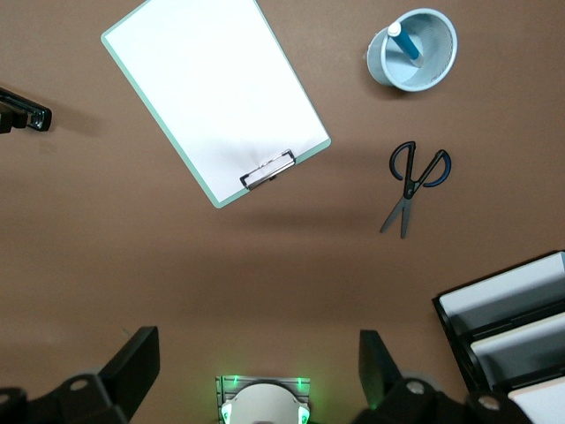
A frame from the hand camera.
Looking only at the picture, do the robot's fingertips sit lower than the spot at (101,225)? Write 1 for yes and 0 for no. 1
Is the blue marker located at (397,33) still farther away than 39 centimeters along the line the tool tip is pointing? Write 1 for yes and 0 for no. 0
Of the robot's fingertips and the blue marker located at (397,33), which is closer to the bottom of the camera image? the robot's fingertips
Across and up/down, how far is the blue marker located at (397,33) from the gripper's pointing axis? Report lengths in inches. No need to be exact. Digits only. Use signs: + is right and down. [+6, -9]
